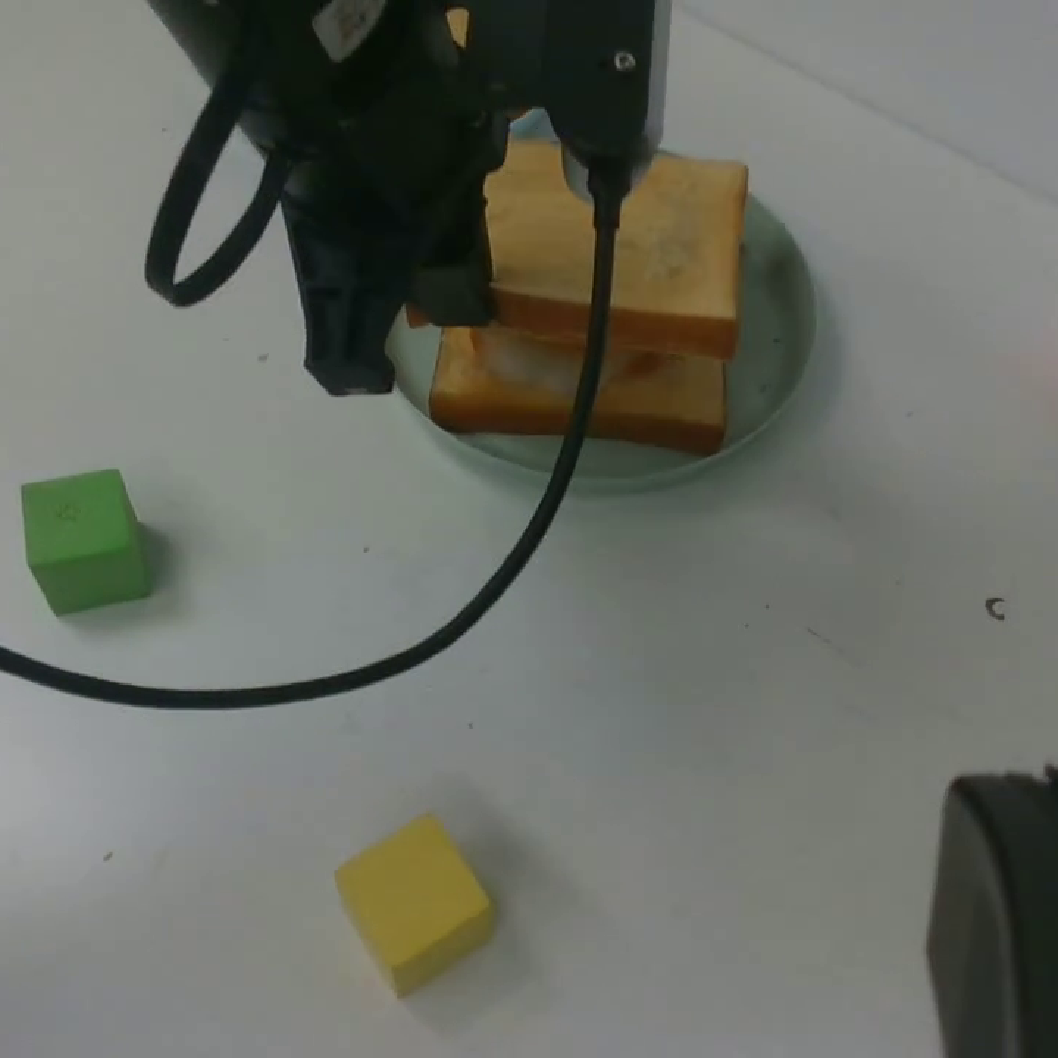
Operator: Width across the yellow cube seen at (416,905), please. Give it in centimetres. Answer in JSON.
Robot: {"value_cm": 3.7}
